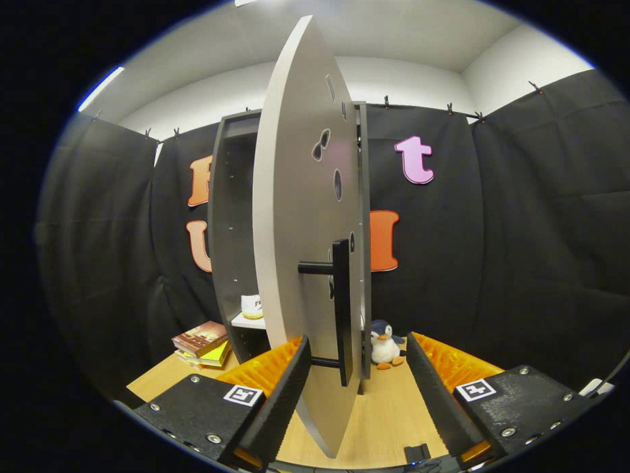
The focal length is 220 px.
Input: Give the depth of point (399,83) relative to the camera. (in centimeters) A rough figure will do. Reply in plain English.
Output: Seen from the camera, point (399,83) lies at a depth of 101 cm.
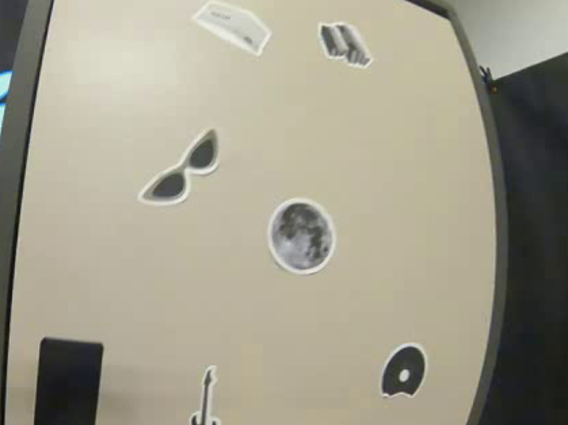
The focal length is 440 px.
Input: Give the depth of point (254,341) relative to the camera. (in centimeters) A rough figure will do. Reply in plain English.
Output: Seen from the camera, point (254,341) lies at a depth of 26 cm.
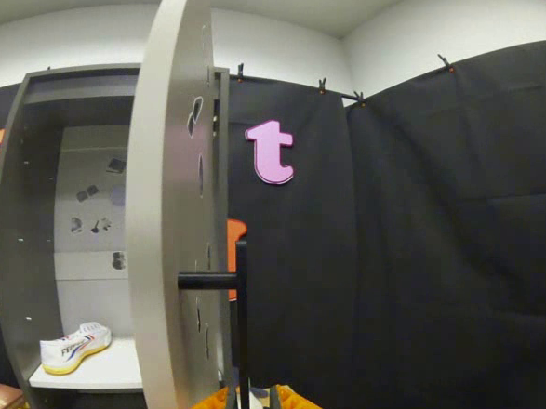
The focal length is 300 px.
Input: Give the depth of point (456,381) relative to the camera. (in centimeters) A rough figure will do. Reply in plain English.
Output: Seen from the camera, point (456,381) lies at a depth of 67 cm.
